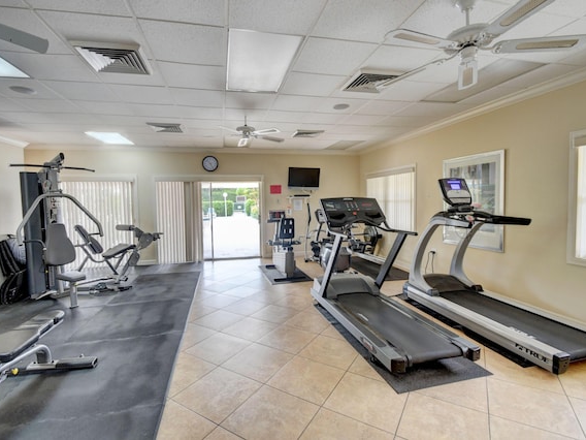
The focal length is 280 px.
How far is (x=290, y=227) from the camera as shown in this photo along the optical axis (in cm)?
589

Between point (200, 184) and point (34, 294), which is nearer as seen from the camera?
point (34, 294)

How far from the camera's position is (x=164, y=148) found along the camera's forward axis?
21.1ft

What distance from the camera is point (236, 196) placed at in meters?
13.0

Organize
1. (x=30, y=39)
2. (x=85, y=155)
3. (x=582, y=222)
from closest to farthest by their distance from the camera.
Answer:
(x=30, y=39) → (x=582, y=222) → (x=85, y=155)

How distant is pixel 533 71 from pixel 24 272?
7293 mm

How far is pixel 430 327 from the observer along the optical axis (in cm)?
286

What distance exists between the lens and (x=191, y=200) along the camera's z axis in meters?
6.65

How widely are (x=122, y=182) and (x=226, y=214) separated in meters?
6.44

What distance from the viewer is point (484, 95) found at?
364 cm

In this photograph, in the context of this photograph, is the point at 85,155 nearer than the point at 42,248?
No

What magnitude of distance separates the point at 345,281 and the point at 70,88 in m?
3.96

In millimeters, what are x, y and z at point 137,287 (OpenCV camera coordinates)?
(-2704, 1172, 4811)

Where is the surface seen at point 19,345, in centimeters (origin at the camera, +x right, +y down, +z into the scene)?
(-202, 92, 201)

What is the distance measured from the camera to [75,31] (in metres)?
2.04

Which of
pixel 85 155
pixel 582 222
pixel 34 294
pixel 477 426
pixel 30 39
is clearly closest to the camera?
pixel 30 39

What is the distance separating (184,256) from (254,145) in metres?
3.16

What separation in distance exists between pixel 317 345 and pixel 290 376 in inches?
22.4

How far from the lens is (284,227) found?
588cm

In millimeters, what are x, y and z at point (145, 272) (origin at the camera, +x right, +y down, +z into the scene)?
(-3128, 1104, 5882)

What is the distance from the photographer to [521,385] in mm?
2237

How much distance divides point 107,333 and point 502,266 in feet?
16.5

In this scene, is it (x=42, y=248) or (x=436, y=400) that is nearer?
(x=436, y=400)
